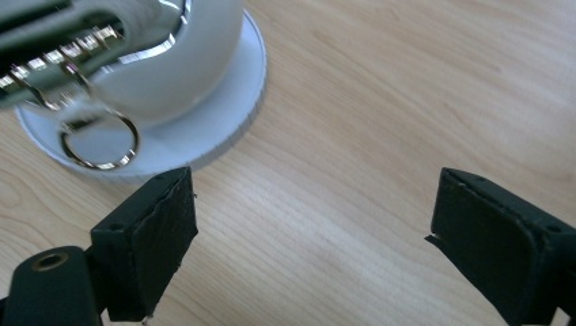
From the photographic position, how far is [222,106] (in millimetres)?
195

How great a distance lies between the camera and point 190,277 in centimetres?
16.9

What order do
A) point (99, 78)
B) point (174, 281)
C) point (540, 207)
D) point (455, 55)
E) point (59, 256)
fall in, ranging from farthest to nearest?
point (455, 55) → point (540, 207) → point (174, 281) → point (99, 78) → point (59, 256)

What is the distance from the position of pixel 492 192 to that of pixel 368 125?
0.454 ft

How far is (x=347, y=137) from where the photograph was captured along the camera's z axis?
20.6cm

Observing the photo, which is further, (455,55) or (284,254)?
(455,55)

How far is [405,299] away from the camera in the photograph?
0.558 ft

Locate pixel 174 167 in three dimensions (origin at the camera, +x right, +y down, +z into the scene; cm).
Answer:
(-6.8, 0.3, 17.9)

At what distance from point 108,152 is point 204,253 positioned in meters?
0.086

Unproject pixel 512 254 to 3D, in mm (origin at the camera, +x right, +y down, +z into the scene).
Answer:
(51, 21, 67)

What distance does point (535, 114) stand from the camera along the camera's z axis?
22.2cm

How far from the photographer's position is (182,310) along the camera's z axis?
163 mm

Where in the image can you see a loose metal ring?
(102, 141)

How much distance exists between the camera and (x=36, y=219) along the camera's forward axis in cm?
17.7

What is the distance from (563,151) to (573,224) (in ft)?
0.177

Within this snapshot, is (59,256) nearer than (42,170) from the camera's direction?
Yes

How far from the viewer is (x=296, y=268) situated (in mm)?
174

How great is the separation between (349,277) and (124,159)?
0.501 ft
